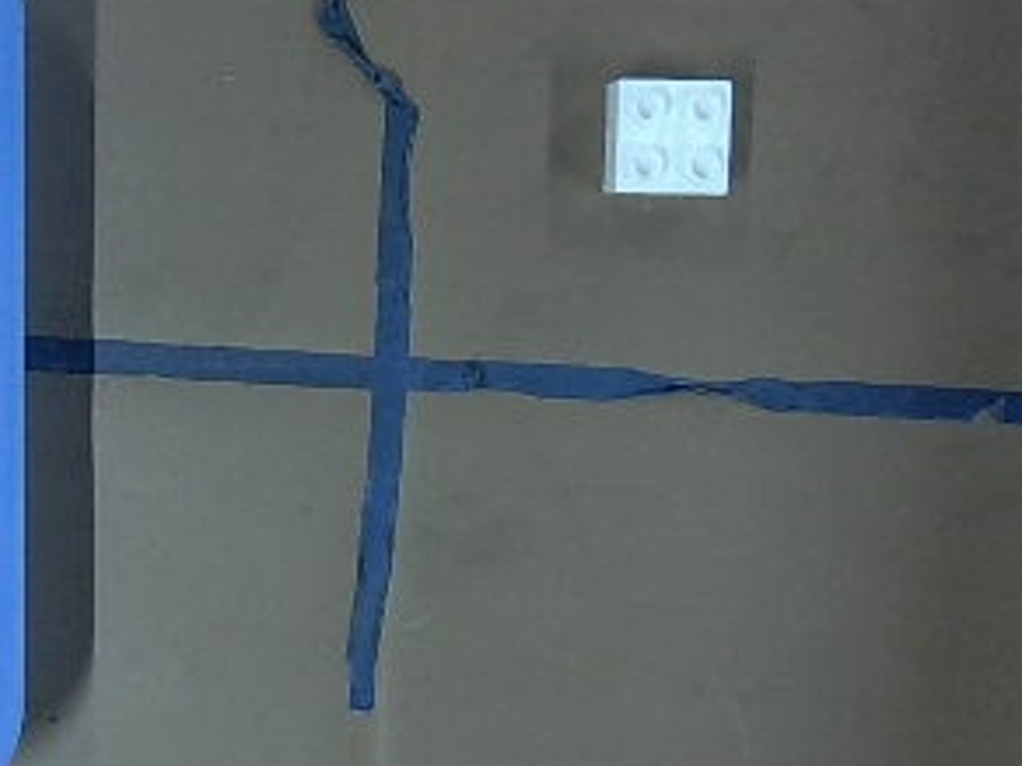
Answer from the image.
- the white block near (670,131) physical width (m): 0.034
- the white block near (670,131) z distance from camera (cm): 45.2
